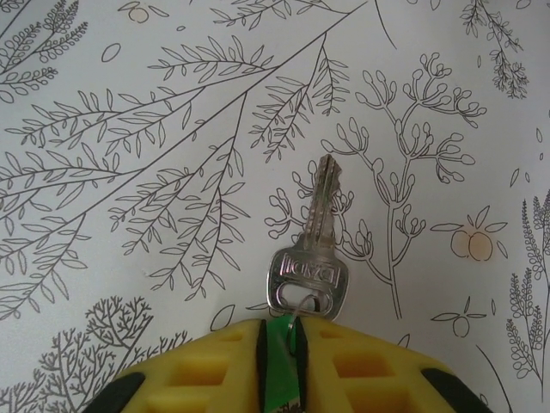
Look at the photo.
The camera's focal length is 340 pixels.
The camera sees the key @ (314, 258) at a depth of 10.6 centimetres.
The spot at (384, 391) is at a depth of 5.8 centimetres.
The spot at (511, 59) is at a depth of 14.1 centimetres.
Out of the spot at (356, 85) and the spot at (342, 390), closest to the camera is the spot at (342, 390).
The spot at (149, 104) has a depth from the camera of 10.5 centimetres.
